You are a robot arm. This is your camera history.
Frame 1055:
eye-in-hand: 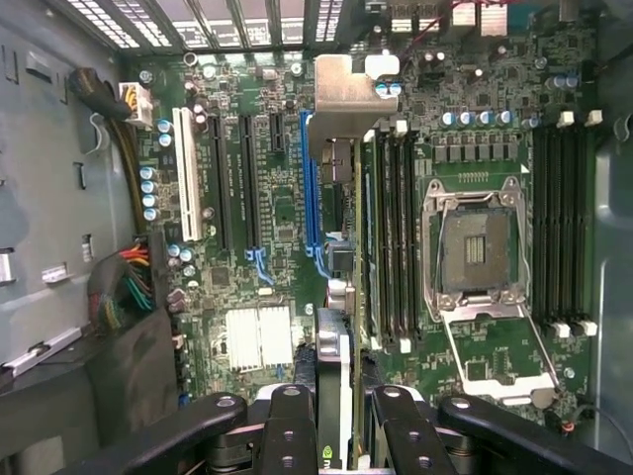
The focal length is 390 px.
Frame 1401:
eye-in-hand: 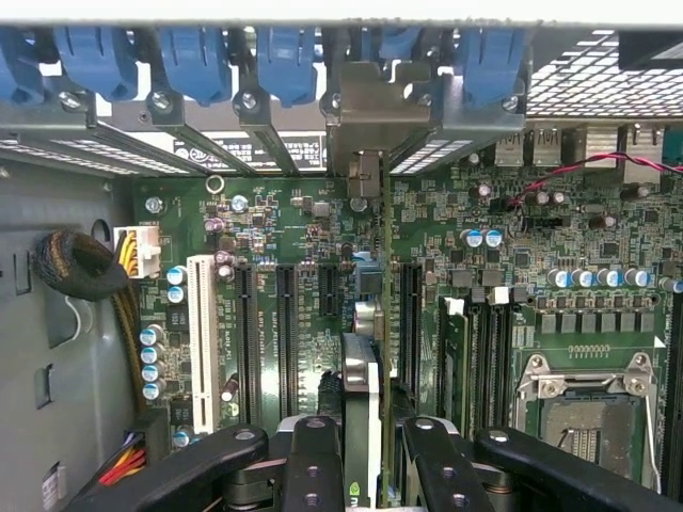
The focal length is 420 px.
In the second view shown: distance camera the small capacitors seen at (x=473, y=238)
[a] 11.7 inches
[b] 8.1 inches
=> b
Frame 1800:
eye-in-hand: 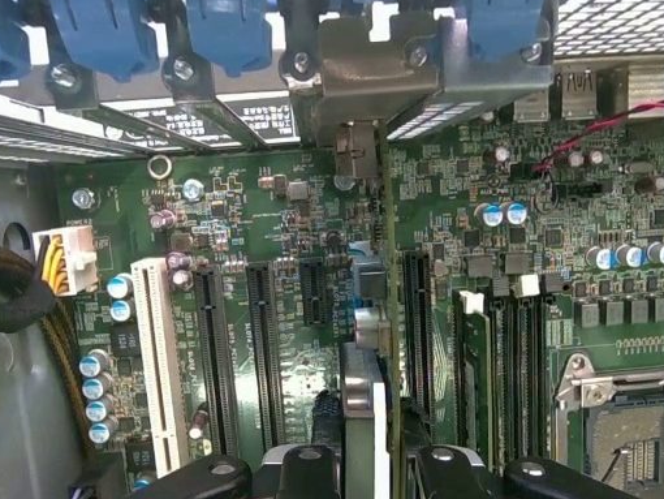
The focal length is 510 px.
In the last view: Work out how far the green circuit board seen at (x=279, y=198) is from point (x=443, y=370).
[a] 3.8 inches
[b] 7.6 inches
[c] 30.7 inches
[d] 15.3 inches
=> a
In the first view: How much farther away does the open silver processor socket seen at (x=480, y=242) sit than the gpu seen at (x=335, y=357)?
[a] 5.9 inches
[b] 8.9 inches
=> a
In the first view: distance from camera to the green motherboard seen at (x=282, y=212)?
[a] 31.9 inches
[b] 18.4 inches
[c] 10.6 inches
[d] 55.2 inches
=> c
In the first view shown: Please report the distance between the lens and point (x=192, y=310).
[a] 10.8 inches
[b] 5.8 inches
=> a
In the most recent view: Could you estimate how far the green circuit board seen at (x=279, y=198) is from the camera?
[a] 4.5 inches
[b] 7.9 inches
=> b
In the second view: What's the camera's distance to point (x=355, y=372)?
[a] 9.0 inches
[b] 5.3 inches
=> b
